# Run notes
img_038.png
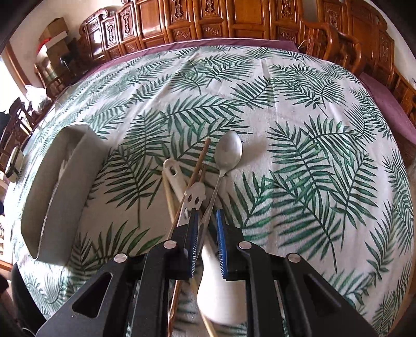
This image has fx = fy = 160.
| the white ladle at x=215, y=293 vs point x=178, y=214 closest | The white ladle at x=215, y=293. |
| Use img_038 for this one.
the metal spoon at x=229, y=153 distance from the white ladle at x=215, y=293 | 0.132 m. |
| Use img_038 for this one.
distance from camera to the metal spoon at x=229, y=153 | 0.166 m. |
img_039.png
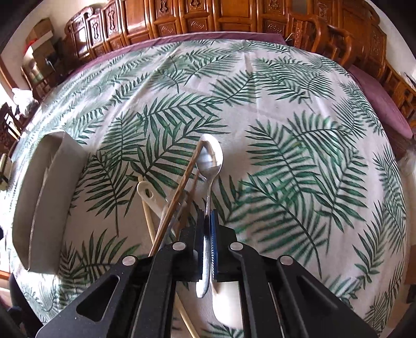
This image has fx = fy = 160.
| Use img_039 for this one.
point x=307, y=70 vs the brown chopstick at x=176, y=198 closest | The brown chopstick at x=176, y=198. |
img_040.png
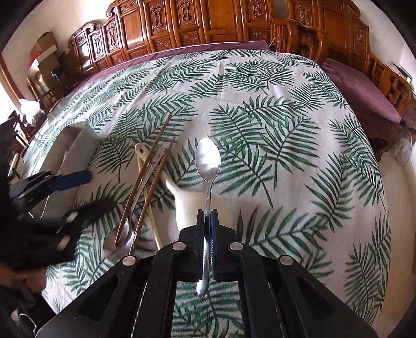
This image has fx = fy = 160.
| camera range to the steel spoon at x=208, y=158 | 0.156 m. |
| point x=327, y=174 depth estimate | 0.168 m. |
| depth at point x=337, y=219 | 0.139 m. |
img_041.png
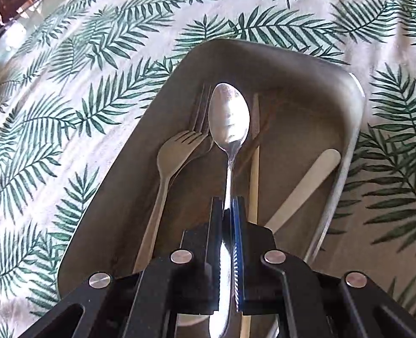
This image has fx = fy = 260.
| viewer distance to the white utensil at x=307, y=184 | 0.163 m. |
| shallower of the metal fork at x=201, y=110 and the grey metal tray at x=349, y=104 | The grey metal tray. |
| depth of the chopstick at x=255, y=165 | 0.180 m. |
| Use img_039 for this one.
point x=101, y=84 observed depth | 0.300 m. |
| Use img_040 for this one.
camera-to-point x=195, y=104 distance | 0.270 m. |
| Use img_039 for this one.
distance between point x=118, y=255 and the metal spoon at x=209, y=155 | 0.140 m. |
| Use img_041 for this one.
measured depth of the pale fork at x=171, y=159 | 0.179 m. |
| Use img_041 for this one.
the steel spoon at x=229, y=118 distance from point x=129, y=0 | 0.325 m. |
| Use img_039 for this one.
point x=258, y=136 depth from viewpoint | 0.171 m. |
